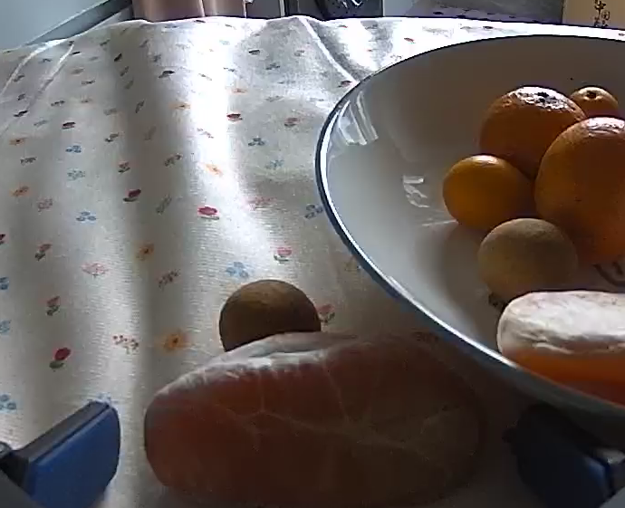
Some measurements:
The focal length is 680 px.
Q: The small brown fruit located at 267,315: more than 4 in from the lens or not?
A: Yep
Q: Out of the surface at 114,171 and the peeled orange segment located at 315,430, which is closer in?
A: The peeled orange segment located at 315,430 is closer.
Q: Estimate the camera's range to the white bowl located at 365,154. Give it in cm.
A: 20.4 cm from the camera.
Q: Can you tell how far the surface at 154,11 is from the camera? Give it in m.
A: Close to 1.090 m.
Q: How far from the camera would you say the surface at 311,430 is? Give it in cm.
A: Its depth is about 13.7 cm.
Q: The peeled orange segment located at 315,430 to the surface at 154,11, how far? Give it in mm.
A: I get 1092 mm.
